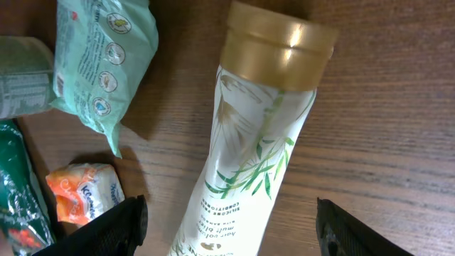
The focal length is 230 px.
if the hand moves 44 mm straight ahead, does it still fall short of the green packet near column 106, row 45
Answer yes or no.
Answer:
yes
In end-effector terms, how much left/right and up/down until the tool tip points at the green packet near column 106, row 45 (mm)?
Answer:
left: 70 and up: 59
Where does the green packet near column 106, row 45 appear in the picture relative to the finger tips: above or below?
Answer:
above
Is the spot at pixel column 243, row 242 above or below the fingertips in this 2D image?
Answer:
below
